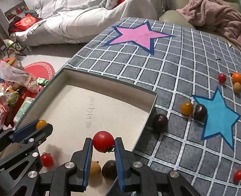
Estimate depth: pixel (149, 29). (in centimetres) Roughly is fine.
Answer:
39
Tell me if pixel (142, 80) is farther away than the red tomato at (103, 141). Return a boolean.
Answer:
true
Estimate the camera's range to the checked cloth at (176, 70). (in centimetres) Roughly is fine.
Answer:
25
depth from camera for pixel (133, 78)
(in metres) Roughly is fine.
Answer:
0.25
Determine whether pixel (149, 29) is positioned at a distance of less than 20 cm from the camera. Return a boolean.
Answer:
false
